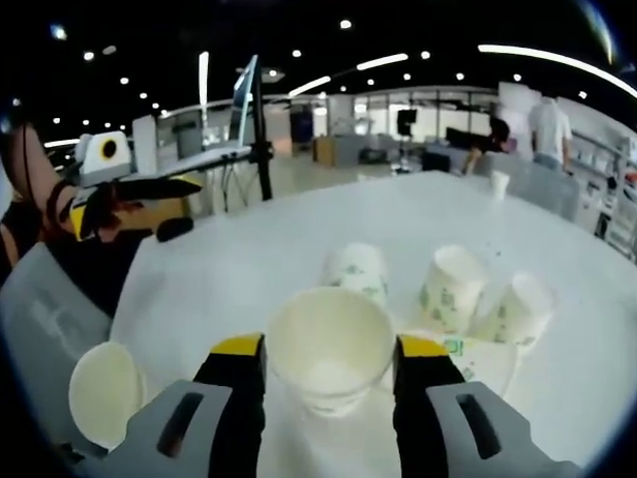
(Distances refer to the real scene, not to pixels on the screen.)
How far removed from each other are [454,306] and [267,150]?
65.3 cm

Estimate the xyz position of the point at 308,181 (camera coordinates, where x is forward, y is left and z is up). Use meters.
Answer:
(4.030, 0.188, 1.079)

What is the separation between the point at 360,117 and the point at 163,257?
6.069 meters

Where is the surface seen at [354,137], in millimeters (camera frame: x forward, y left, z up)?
(4895, -852, 2487)

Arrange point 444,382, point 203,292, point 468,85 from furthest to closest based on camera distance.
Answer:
1. point 468,85
2. point 203,292
3. point 444,382

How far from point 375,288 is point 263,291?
5.77 inches

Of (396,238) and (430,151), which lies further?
(430,151)

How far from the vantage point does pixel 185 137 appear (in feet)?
16.092

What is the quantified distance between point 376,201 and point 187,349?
0.508 metres

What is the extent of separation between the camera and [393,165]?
16.341 feet

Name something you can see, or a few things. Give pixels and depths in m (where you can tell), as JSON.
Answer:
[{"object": "upright cup", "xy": [104, 392]}, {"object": "white paper cup", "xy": [332, 377]}, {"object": "white table", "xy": [244, 258], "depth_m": 0.332}]

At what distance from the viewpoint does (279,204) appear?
55.3 cm

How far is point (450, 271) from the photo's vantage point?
0.486 ft

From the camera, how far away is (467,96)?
3.551 meters

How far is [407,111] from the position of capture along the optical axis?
362.1 centimetres

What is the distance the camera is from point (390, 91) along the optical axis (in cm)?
461.0

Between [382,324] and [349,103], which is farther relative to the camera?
[349,103]

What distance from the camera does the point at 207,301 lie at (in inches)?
9.66
